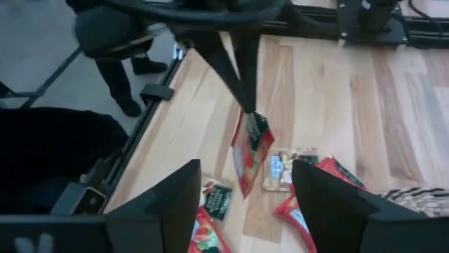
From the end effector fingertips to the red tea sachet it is 2.6 inches.
